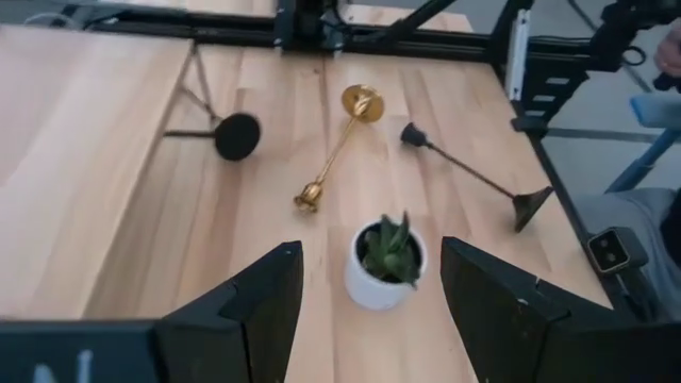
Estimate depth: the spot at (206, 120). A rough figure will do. It's 20 inches away.
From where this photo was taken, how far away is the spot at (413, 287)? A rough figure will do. 12 inches, roughly.
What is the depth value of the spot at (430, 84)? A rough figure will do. It's about 24 inches away.
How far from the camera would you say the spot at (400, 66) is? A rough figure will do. Maybe 25 inches.
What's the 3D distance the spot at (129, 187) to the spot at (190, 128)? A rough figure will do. Roughly 10 inches in a straight line.
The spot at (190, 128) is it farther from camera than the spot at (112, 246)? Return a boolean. True
